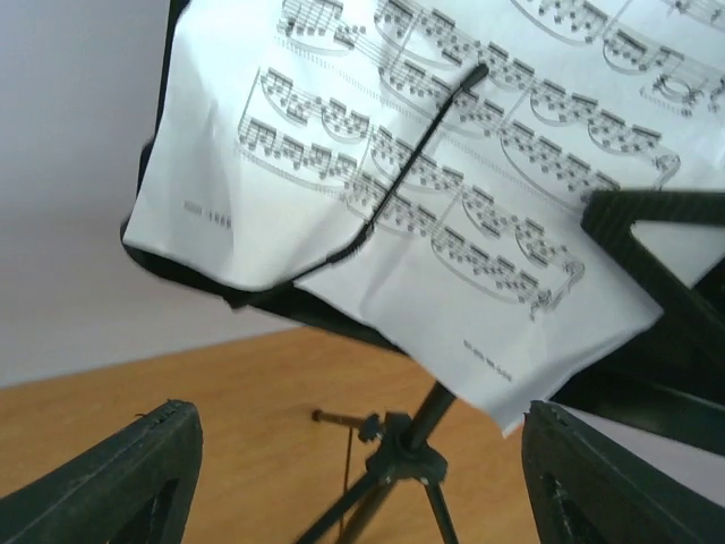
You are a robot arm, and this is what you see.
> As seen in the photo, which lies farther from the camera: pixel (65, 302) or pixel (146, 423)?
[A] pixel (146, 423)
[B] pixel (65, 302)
[B]
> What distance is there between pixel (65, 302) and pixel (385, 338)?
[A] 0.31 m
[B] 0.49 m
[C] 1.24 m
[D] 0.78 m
[B]
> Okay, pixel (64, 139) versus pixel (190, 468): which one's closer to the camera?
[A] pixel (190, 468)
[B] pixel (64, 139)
[A]
